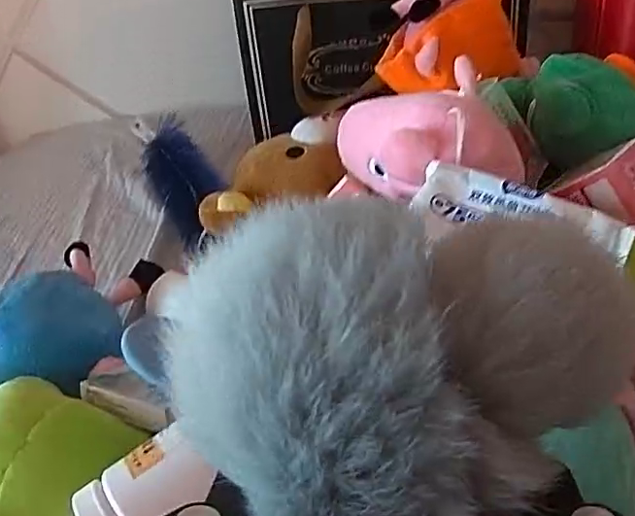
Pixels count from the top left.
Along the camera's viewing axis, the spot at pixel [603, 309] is 9.6 cm out.
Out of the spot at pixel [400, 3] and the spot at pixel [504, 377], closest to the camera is the spot at pixel [504, 377].
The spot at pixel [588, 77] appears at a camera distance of 37.7 cm.
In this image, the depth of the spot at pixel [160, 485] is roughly 22.5 cm.
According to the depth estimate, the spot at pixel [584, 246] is 9.9 cm from the camera.
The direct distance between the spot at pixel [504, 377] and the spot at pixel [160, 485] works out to 18.0 cm.
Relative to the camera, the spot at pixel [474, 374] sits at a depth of 9.0 cm.
